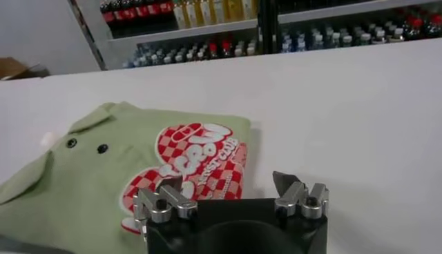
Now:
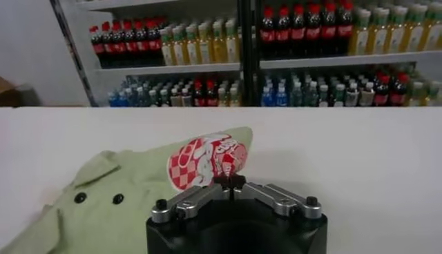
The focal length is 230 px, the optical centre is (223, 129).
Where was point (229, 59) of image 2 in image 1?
[245, 16]
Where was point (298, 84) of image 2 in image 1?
[319, 37]
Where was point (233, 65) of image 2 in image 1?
[249, 22]
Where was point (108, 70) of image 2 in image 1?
[120, 39]
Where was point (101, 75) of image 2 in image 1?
[113, 46]
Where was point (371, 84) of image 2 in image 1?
[400, 30]
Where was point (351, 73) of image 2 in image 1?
[377, 21]
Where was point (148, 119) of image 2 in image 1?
[180, 74]
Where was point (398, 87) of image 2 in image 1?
[431, 30]
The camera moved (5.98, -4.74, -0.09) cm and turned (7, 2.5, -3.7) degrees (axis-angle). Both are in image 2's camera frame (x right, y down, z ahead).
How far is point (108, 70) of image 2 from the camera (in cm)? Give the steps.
Match in image 1: (120, 39)
Lens distortion: small
Corrected for the turn = (120, 39) rotated by (-7, -2.5, 3.7) degrees = (117, 62)
Parallax in x = 117 − 108 = 9 px, too small to triangulate
Depth by eye ≈ 134.7 cm
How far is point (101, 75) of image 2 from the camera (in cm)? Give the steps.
Match in image 1: (113, 46)
Lens distortion: small
Corrected for the turn = (113, 46) rotated by (-7, -2.5, 3.7) degrees = (109, 68)
Parallax in x = 109 − 101 = 8 px, too small to triangulate
Depth by eye ≈ 140.2 cm
